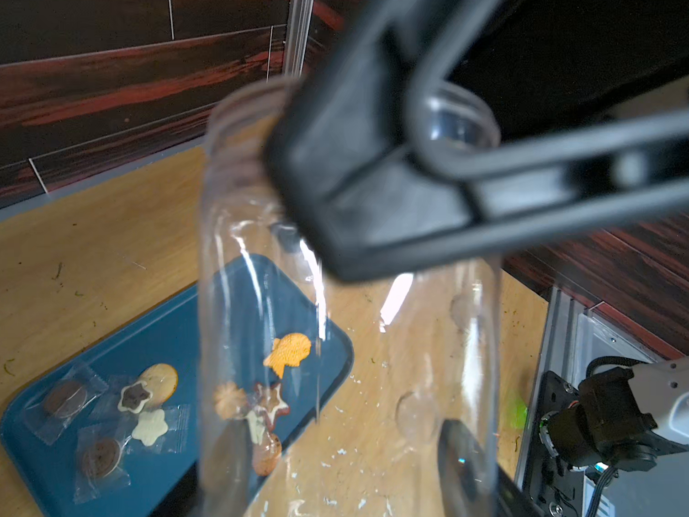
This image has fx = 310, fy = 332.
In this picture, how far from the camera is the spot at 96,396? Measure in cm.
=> 30.4 centimetres
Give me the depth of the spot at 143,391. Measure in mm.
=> 314 millimetres
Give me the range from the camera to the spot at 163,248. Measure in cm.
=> 43.0 centimetres
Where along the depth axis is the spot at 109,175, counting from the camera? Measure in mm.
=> 476 millimetres
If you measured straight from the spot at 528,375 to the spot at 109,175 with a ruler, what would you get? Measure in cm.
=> 72.9 centimetres
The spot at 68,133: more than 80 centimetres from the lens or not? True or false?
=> false
